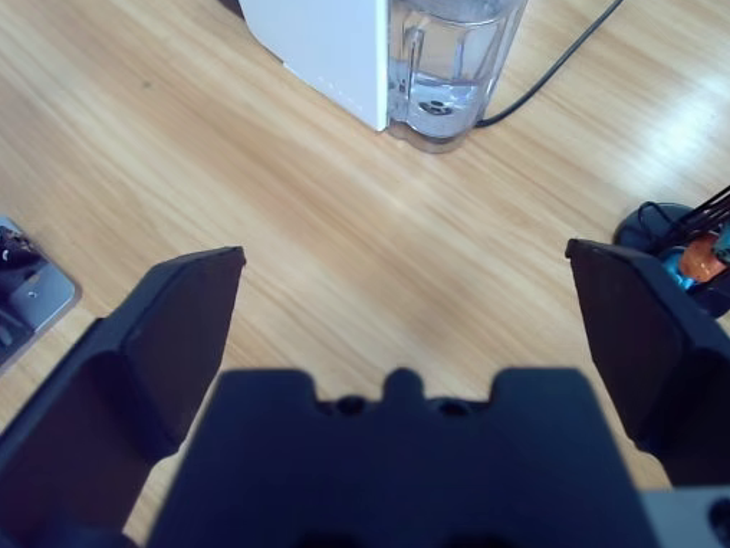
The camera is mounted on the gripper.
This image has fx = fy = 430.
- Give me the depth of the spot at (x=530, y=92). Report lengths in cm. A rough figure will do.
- Looks like 41 cm.
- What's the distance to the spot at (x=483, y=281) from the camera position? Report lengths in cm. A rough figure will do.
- I'd estimate 35 cm.
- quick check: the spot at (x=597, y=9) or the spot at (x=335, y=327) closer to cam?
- It's the spot at (x=335, y=327).
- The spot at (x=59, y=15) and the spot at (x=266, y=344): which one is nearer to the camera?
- The spot at (x=266, y=344), I think.
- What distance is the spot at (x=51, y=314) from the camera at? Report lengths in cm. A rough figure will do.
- I'd estimate 35 cm.
